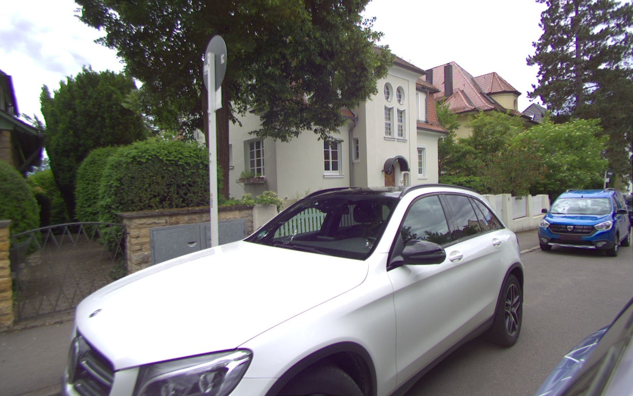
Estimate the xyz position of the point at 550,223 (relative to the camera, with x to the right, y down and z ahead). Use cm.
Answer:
(691, 82, 952)

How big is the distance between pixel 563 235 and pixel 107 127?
15.6 meters

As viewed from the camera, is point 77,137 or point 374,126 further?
point 374,126

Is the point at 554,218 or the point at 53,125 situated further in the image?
the point at 53,125

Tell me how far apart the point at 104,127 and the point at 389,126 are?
500 inches

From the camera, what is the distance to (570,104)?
30.7 meters

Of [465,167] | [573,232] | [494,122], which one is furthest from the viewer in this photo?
[465,167]

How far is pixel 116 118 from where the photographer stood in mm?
12698

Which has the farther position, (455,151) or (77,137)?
(455,151)

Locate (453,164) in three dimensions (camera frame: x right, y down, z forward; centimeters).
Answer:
(1010, -204, 2350)

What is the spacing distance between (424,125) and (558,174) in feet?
24.7

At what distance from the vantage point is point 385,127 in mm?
19258

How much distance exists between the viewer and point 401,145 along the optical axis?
17.1 metres

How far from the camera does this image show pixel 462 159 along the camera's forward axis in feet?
76.2

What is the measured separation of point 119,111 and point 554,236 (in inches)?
605

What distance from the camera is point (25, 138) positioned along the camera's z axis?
9516 millimetres

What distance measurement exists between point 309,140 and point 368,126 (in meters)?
3.06

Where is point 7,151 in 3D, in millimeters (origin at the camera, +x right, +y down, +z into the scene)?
(-7541, -1024, 8086)

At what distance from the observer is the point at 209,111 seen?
3.67 meters

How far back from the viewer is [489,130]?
72.7ft

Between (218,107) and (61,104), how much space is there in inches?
499

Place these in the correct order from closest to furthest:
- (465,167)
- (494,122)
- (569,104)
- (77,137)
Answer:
(77,137) < (494,122) < (465,167) < (569,104)

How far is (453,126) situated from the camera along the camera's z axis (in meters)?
23.9
